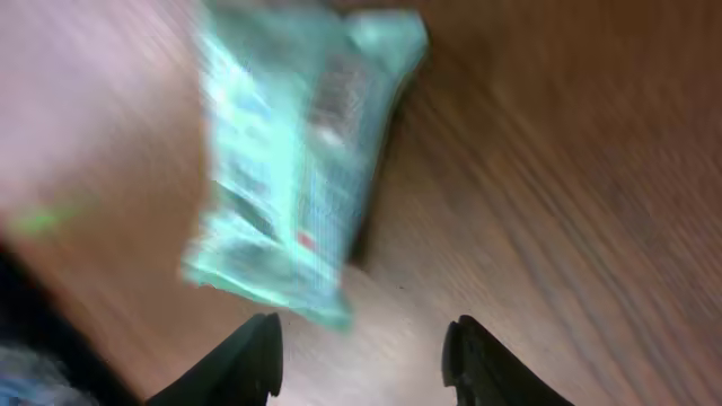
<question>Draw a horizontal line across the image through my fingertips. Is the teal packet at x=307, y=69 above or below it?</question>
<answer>above</answer>
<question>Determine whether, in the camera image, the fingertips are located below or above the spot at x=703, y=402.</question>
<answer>above</answer>
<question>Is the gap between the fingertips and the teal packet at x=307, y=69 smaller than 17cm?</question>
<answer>yes</answer>
